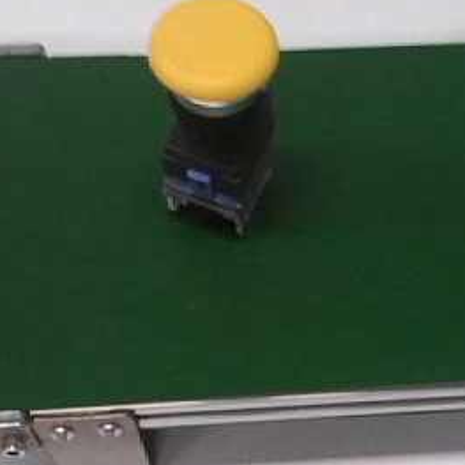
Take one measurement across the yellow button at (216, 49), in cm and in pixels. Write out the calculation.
True size ≈ 3.7 cm
Endpoints: (151, 49), (278, 49)
Size in the image = 278 − 151 = 127 px
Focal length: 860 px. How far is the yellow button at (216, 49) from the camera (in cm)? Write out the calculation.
Depth = focal length × true size / size in the image = 860 × 3.7 / 127 = 25.1 cm
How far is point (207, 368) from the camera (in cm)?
29.0
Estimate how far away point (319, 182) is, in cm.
32.4
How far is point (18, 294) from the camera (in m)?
0.299
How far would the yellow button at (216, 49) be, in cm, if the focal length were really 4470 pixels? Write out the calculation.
Depth = focal length × true size / size in the image = 4470 × 3.7 / 127 = 130.2 cm
